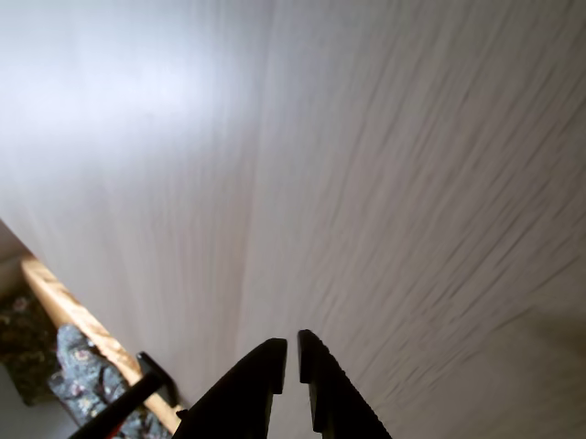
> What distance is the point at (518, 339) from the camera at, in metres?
0.169 m.
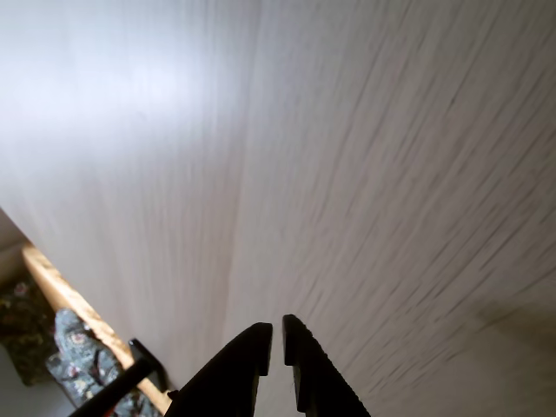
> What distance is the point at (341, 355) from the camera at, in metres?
0.226 m.
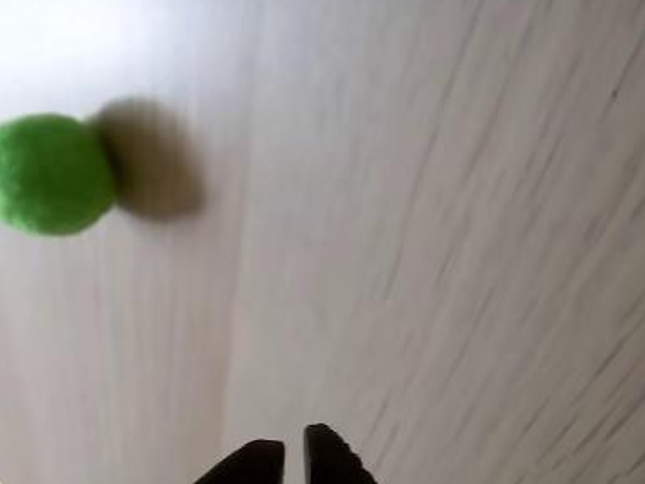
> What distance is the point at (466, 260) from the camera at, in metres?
0.193 m.
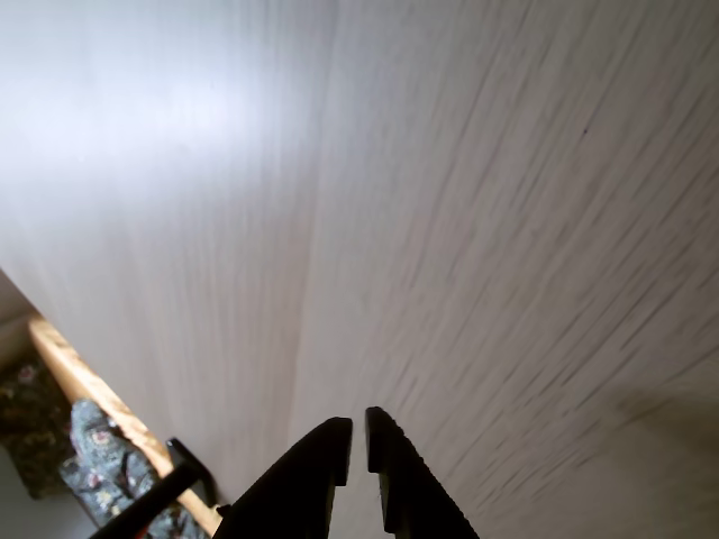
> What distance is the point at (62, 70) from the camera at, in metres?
0.322 m.
